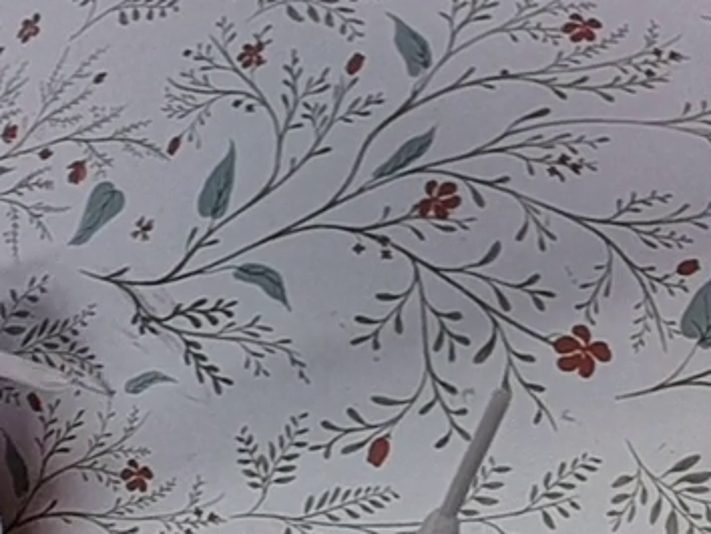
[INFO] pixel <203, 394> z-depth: 0.260m
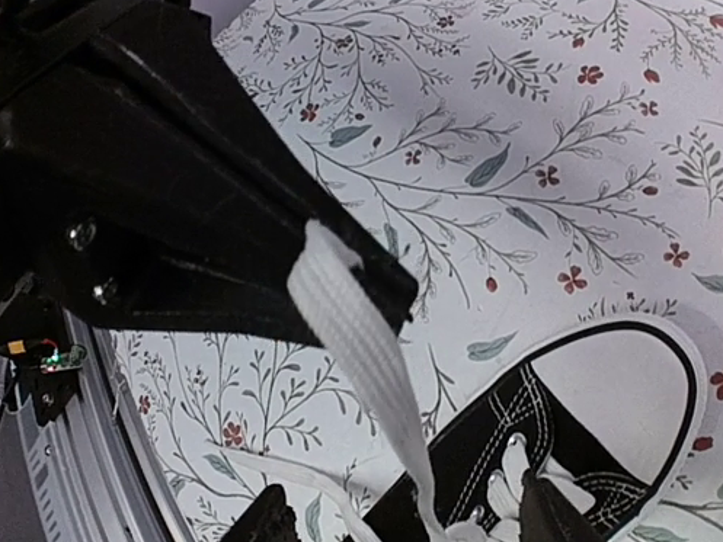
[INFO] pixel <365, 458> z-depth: 0.244m
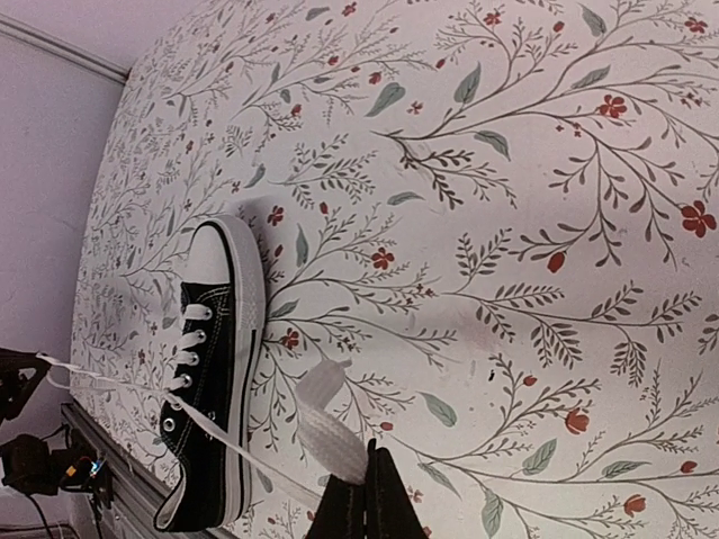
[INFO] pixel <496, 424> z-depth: 0.177m
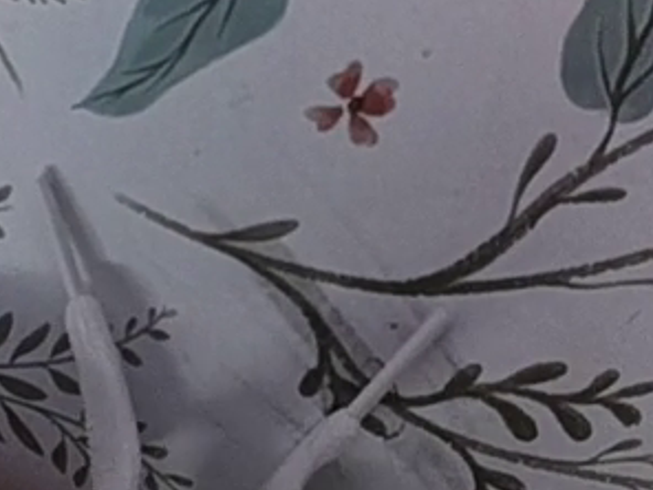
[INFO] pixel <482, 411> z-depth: 0.099m
